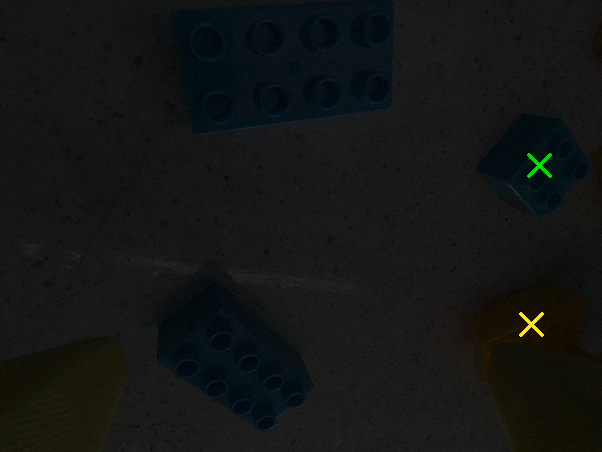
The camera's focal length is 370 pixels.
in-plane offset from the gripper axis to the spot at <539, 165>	right: 95 mm, up: 27 mm
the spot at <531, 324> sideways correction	right: 119 mm
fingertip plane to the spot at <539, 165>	78 mm
